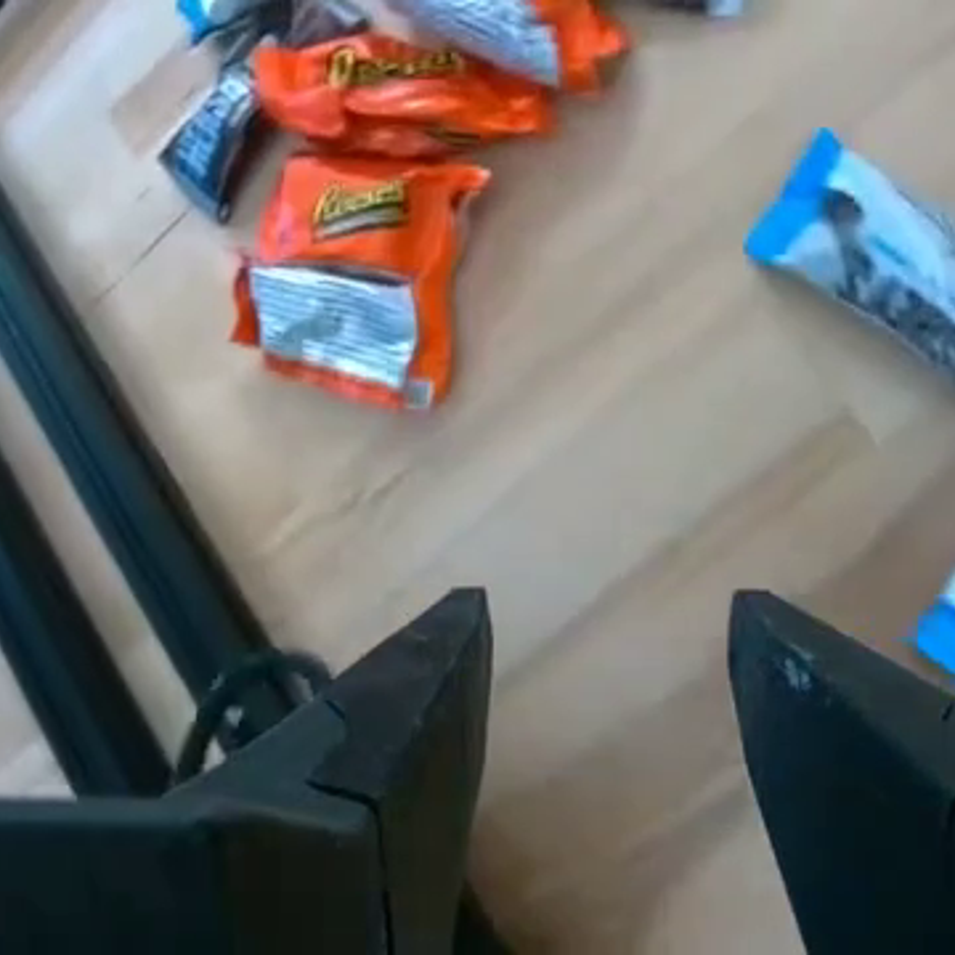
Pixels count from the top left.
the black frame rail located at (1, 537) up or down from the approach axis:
down
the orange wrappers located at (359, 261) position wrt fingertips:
2.5 inches left / 1.2 inches up / 6.1 inches forward
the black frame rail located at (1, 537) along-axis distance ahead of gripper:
6.4 inches
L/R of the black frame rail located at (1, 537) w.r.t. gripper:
left
